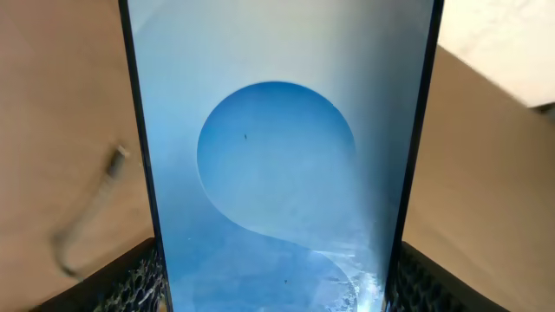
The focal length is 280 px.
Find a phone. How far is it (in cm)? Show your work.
Pixel: (280, 83)
Edge pixels: (143, 156), (415, 156)
Span in pixels = 415 - 143 = 272 px
Physical span ≈ 7.4 cm
Depth = focal length * physical span / span in pixels = 280 * 7.4 / 272 = 7.6 cm
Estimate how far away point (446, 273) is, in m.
0.07
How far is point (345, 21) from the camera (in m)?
0.07
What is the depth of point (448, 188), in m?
0.83
